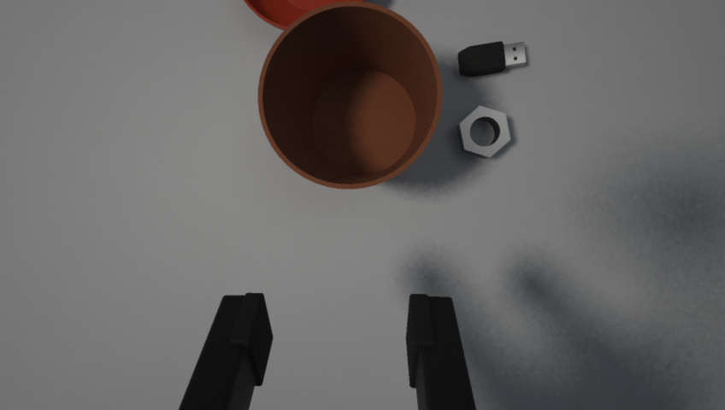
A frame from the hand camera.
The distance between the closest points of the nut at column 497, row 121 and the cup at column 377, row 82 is 2.1 centimeters.
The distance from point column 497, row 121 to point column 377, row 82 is 7.2 centimeters.
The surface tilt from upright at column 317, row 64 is 5°.
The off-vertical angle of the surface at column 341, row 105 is 90°.
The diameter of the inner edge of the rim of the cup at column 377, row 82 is 7.5 centimeters.
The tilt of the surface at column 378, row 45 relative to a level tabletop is 85°.
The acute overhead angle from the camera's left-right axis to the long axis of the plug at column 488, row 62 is 8°.
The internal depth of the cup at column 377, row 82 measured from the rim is 6.9 centimeters.
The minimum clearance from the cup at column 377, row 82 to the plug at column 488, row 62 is 2.9 centimeters.
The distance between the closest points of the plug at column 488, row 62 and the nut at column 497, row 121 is 1.9 centimeters.
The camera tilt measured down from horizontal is 84°.
